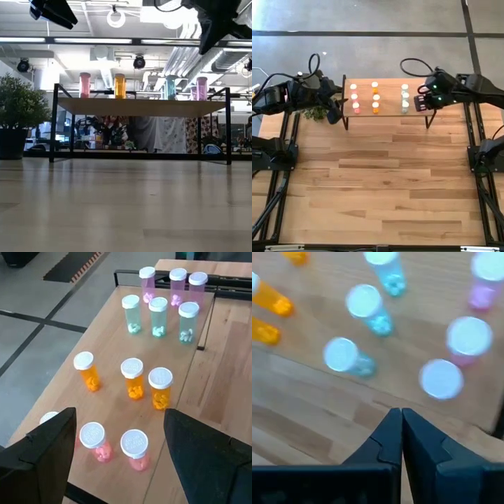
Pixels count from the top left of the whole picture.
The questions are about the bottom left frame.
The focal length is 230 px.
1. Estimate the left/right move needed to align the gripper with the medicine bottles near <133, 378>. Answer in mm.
Maybe 25 mm right.
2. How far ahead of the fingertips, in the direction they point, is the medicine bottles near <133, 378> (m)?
Close to 0.165 m.
